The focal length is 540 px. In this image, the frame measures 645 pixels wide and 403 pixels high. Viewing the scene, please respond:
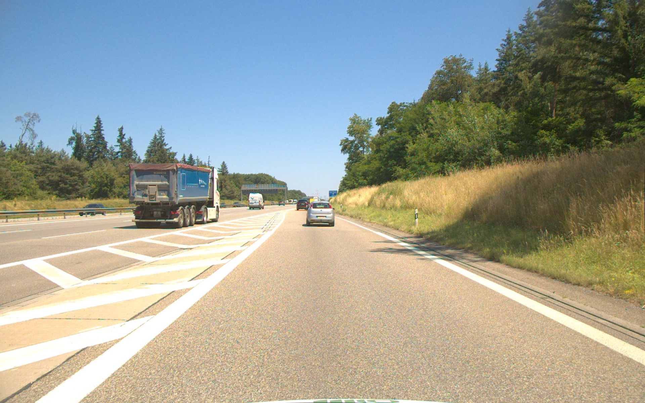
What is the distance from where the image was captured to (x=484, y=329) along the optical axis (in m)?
6.50

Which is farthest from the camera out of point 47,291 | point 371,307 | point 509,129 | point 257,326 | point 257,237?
point 509,129

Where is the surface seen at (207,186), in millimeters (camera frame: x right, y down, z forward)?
(-8245, -788, 37011)

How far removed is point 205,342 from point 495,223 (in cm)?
1570

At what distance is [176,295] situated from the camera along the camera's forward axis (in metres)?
8.94

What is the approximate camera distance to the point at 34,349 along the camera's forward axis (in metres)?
5.56

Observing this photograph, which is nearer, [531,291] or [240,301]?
[240,301]

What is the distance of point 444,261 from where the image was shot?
14.0 meters

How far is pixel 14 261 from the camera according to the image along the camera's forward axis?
13.8 metres

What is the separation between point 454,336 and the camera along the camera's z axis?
6.24 meters

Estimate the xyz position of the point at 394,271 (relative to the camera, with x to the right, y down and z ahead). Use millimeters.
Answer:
(1491, 1546, 12074)

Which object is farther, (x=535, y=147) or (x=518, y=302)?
(x=535, y=147)

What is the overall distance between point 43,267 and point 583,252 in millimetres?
12288

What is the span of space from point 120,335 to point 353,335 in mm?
2653

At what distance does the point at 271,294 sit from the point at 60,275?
5.06 m

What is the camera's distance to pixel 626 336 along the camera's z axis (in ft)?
20.6

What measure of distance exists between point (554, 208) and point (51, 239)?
1867cm

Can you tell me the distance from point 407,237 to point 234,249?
8.48 meters

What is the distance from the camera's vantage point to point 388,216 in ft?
119

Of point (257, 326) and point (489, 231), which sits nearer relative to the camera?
point (257, 326)

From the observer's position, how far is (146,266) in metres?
12.7

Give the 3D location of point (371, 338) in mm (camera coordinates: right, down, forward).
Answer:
(496, 1510, 6114)

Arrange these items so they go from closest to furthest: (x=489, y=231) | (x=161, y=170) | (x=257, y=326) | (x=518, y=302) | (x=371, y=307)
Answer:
(x=257, y=326)
(x=371, y=307)
(x=518, y=302)
(x=489, y=231)
(x=161, y=170)
